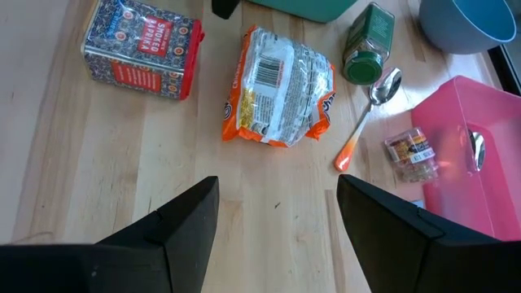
How far are the gripper fingertips from the green spice jar near (368, 44), in centimetres? Roughly is fine. Write numbers in words. Twenty-seven centimetres
How far the fingers are from the orange-handled spoon near (348, 152), in centimetres? Roughly is fine. Write numbers in words. Twenty-one centimetres
Measure how far the noodle packet near (278, 85) sits above or below the gripper's centerline in the wrist view. Give it in centimetres. Roughly is fine. Write numbers in words. Two centimetres up
In the approach direction, what's the distance between the fingertips and the noodle packet near (278, 85), in centimetres? Roughly is fine. Write numbers in words. Sixteen centimetres
